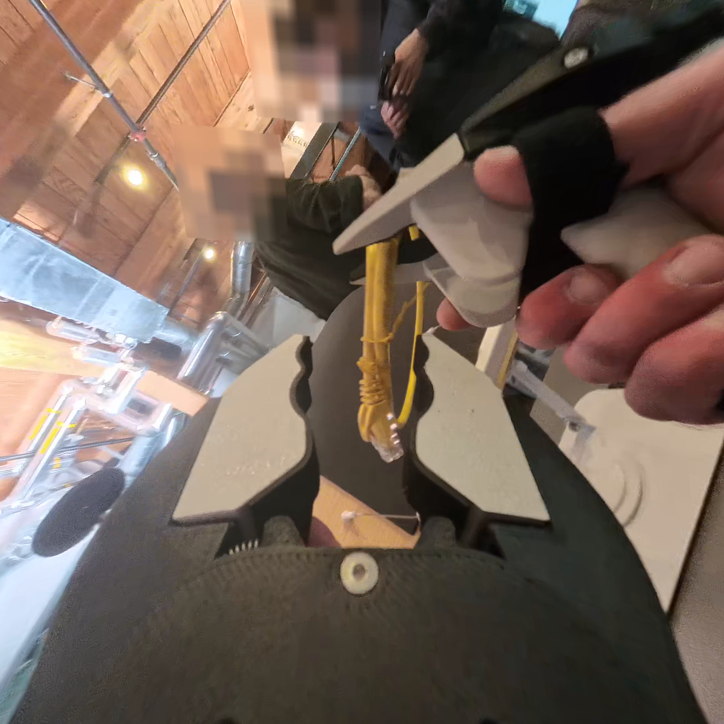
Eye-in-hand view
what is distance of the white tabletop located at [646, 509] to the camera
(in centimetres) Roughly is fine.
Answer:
26 centimetres
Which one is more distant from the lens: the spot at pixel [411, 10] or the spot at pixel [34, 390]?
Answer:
The spot at pixel [34, 390]
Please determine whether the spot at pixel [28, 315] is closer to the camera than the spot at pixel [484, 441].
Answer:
No
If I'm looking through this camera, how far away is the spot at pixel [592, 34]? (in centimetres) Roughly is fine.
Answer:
9 centimetres
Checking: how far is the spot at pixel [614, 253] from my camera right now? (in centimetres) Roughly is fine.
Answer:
10 centimetres
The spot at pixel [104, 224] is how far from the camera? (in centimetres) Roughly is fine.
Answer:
249 centimetres
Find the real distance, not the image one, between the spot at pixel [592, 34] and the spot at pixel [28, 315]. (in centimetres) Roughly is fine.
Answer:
308 centimetres
